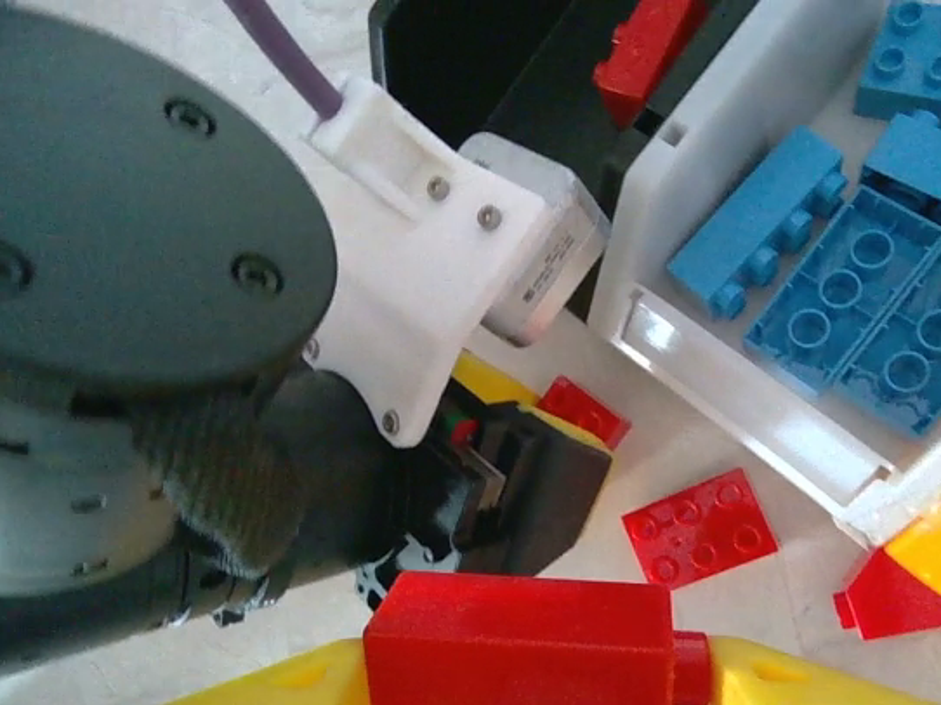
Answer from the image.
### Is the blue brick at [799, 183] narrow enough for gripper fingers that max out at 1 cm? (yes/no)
no

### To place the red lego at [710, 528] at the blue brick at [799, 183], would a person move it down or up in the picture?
up

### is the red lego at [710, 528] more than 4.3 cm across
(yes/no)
no

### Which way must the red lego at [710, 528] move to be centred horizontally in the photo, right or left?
left

